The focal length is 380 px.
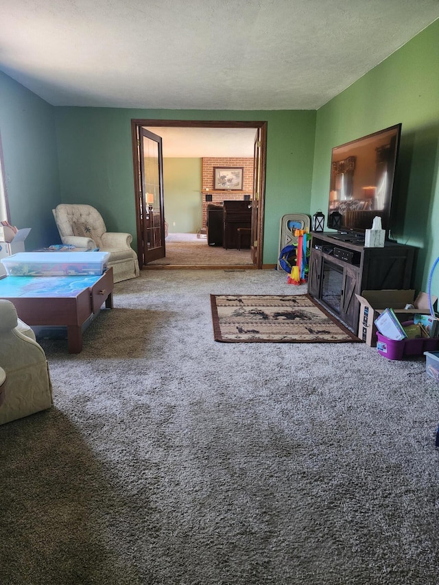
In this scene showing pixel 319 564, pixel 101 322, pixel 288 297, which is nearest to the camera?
pixel 319 564

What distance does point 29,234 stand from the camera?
446 cm

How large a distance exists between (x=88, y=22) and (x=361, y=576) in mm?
3497

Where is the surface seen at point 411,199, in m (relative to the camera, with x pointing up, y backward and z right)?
(0.75, -3.03, 1.54)

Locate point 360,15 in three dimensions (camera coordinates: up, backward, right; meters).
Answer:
(1.91, -2.59, 0.97)

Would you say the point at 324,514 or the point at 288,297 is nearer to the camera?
the point at 324,514

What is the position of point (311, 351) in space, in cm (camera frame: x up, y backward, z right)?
(-41, -263, 64)

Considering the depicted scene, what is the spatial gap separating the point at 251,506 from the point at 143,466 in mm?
452

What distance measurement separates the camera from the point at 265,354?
2578 millimetres

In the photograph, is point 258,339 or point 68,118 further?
point 68,118

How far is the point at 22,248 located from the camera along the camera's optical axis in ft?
13.0

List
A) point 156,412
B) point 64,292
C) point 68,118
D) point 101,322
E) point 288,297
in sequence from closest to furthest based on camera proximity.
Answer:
1. point 156,412
2. point 64,292
3. point 101,322
4. point 288,297
5. point 68,118

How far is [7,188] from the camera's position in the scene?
4.00m

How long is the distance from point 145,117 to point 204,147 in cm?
374

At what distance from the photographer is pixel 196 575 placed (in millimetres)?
1044

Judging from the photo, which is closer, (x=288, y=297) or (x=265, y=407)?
(x=265, y=407)

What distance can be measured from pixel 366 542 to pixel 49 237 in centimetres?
503

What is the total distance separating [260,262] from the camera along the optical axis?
5836 millimetres

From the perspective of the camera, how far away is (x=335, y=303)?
361 centimetres

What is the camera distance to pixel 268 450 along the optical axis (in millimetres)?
1573

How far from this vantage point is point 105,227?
5602 mm

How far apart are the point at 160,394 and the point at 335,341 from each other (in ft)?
4.66

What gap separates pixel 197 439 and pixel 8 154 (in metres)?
3.83
